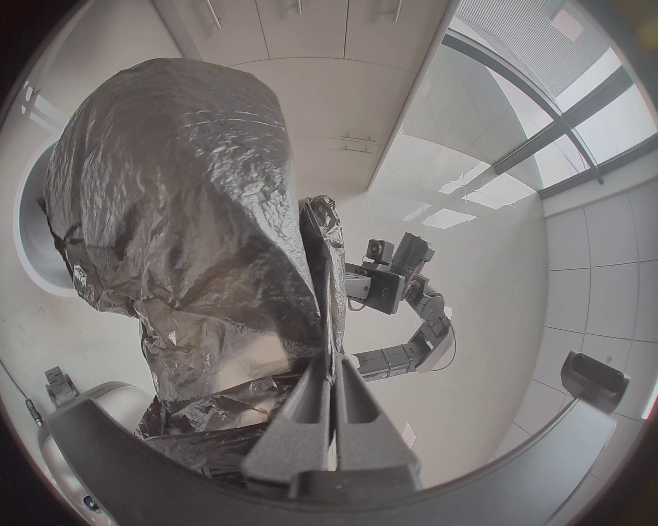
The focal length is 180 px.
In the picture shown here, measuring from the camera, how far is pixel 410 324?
40.49 inches

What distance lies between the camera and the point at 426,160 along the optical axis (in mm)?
1144

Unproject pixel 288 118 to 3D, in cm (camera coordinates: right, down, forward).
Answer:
(-16.1, -59.1, 58.7)

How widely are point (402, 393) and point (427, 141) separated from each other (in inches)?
75.18

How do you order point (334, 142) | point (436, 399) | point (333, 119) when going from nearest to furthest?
point (333, 119) < point (334, 142) < point (436, 399)

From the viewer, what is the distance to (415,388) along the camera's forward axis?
995 millimetres

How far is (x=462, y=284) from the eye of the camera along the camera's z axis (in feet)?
3.47

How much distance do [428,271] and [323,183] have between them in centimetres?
89.6

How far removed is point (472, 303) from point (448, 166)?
107.3cm

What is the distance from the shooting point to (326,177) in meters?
1.05

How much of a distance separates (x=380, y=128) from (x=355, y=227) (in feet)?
1.93

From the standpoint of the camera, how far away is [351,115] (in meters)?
0.55

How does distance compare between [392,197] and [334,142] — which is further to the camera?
[392,197]

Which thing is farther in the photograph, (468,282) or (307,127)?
(468,282)

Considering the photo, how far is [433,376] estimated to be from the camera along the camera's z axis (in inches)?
39.51

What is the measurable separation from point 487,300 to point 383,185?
116.3 centimetres

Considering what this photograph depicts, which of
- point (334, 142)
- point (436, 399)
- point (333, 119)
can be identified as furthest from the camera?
point (436, 399)

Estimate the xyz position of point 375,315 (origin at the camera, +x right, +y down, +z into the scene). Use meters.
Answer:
(0.282, 0.312, 1.025)

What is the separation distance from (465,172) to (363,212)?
1.00m

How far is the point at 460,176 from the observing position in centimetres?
113.5

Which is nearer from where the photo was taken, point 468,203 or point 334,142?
point 334,142

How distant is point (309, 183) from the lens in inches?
43.73

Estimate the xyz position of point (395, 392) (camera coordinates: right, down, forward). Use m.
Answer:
(0.454, 0.872, 0.992)
